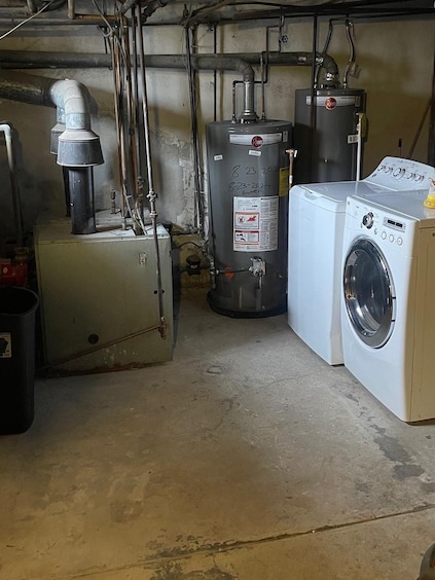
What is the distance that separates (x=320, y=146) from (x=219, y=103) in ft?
2.67

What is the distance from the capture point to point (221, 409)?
3105 mm

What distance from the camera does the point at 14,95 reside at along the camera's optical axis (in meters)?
3.86

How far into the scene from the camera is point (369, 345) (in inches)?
121

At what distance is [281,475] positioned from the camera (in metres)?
2.60

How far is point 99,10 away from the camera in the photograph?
334 cm

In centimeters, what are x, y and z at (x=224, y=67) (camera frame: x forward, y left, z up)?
(418, -5, 154)

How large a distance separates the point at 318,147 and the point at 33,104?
192 cm

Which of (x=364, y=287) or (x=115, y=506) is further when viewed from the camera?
(x=364, y=287)

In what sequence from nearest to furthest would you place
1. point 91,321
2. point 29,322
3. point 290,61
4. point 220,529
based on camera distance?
point 220,529 < point 29,322 < point 91,321 < point 290,61

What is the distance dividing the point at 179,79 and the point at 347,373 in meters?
2.34

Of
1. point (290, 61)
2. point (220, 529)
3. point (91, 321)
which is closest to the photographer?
point (220, 529)

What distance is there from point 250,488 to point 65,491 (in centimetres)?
75

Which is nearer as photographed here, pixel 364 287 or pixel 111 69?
pixel 364 287

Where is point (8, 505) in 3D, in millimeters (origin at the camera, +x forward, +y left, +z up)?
(2458, 815, -838)

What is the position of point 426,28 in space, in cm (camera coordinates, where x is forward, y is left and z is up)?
(436, -152, 191)

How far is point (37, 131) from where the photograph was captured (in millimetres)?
4138

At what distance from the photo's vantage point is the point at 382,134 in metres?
4.62

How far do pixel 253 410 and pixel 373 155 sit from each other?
250 cm

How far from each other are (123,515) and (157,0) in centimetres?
263

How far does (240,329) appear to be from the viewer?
4055mm

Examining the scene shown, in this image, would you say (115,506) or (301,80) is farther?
(301,80)

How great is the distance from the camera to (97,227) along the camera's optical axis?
361 cm
